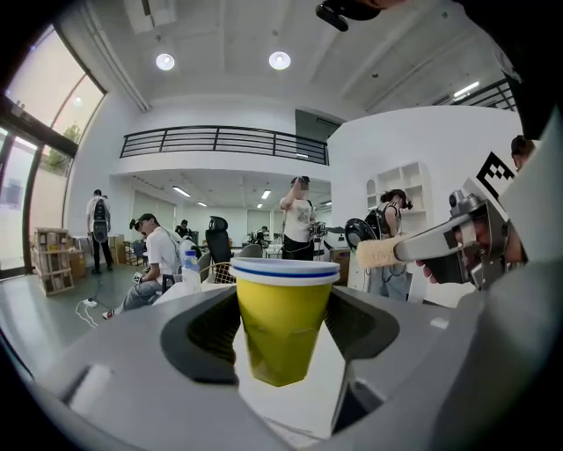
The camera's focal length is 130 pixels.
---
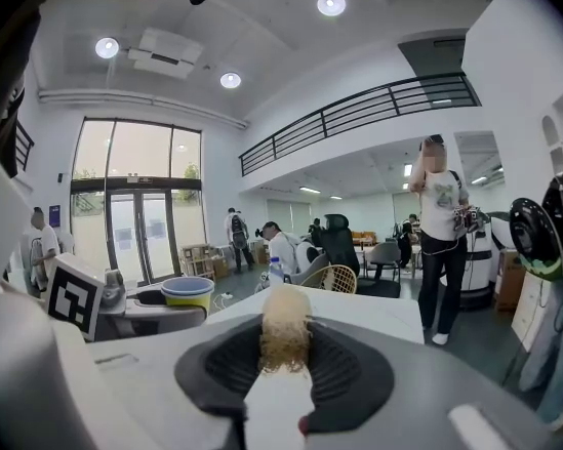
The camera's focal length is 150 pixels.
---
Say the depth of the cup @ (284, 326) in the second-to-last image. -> 0.06 meters
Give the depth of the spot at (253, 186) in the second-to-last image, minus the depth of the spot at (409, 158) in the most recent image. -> 1.45 meters
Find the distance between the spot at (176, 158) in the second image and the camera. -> 3.99 meters
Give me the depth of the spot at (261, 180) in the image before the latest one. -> 3.95 meters
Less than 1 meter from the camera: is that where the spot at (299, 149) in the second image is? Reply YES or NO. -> NO
